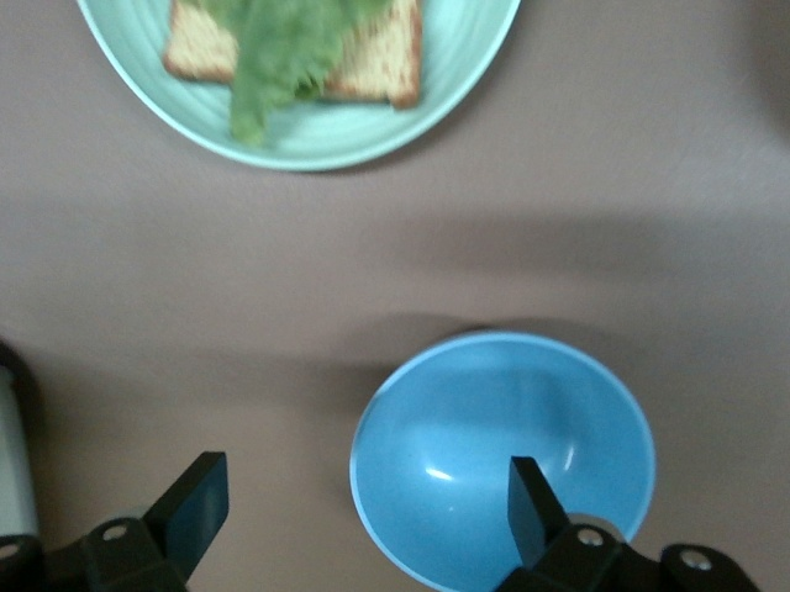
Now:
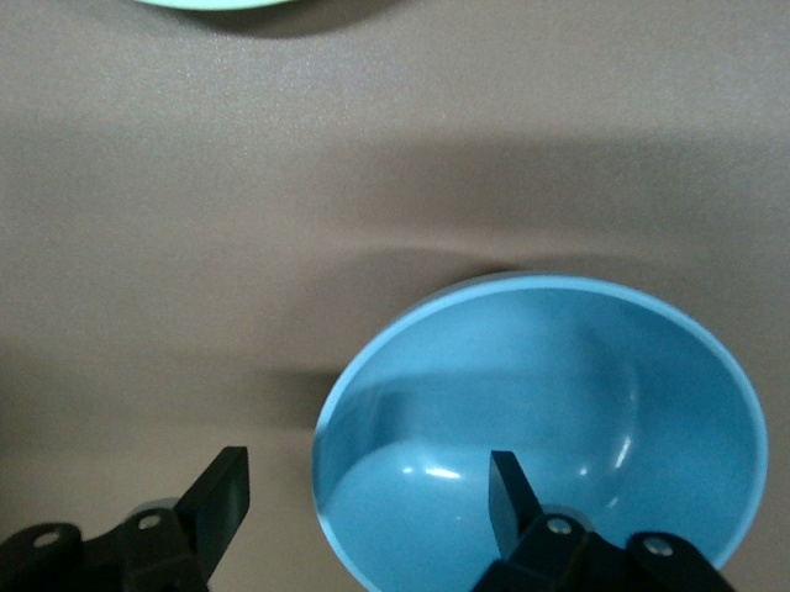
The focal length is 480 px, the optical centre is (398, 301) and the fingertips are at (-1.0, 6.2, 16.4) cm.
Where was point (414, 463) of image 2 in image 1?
[418, 463]
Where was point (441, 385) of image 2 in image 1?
[440, 410]
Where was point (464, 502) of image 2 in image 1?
[457, 497]
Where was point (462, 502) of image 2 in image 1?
[455, 496]
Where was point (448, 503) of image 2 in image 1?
[444, 497]
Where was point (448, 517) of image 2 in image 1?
[444, 508]
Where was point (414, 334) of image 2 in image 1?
[421, 371]
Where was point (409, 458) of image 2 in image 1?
[415, 459]
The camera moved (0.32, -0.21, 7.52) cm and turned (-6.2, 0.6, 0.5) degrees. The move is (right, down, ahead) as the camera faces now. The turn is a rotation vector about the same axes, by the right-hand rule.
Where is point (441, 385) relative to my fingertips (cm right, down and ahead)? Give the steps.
Match in image 1: (440, 410)
Lens distortion: small
Without the rotation = (440, 410) rotated by (6.2, -0.6, -0.5) degrees = (435, 356)
Shift in y = 356 − 385 = -29 px
Pixels from centre = 356 − 301 = 55 px
Depth = (focal length × move down − pixels from centre × move ahead) / shift = (480 × (-0.21) − 55 × 7.52) / (-29) = (-100.8 − 413.6) / (-29) = -514.4 / (-29) = 17.7 cm
Right of the camera = (x − centre x) × depth / focal length = (441 − 398) × 17.7 / 480 = 1.6 cm
Down from the camera = (y − centre y) × depth / focal length = (385 − 301) × 17.7 / 480 = 3.1 cm
Offset = (right, down, depth) − fingertips = (1.6, 3.1, 17.7) − (-1.0, 6.2, 16.4) = (2.6, -3.1, 1.3) cm
Between the fingers? no
